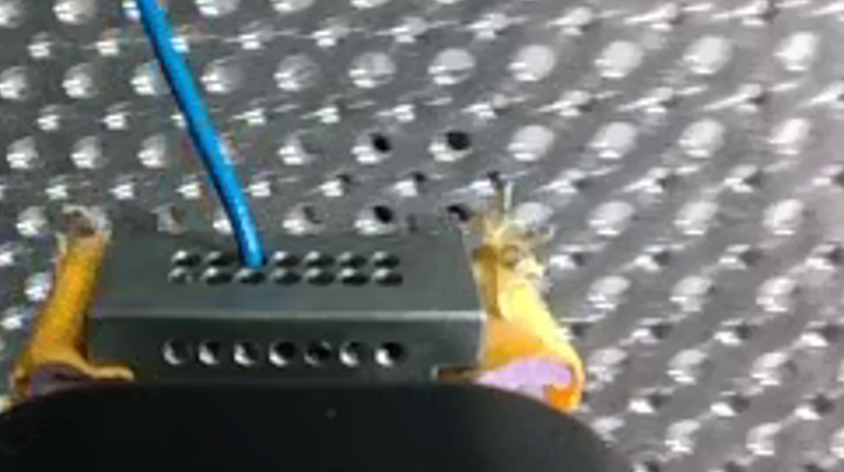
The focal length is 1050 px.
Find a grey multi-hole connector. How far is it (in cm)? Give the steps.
Pixel: (358, 309)
Endpoints: (92, 302), (478, 302)
Size in the image = 478 − 92 = 386 px
Actual size ≈ 4.5 cm
Distance from the camera = focal length × actual size ÷ size in the image = 1050 × 4.5 ÷ 386 = 12.2 cm
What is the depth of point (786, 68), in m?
0.244
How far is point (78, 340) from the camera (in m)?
0.126
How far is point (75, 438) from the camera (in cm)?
8.2
